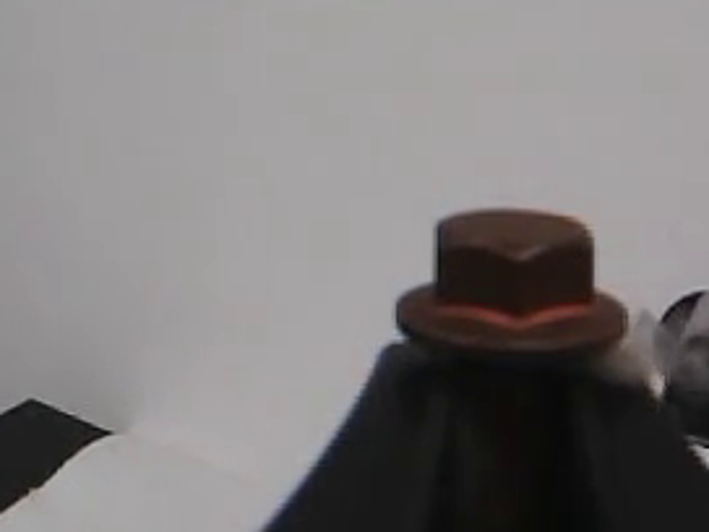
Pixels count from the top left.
I'd like the distance from the camera to the spot at pixel (384, 207). I need it in centimeters. Roughly is fine. Return JSON. Answer: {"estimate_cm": 76}
Distance from camera: which is greater, the spot at pixel (501, 142) or the rusty bolt near (514, 272)? Return JSON. Answer: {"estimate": "spot at pixel (501, 142)"}
Report the depth value at the spot at pixel (629, 157). I need it in centimeters. Roughly is fine. Return JSON. Answer: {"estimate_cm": 68}
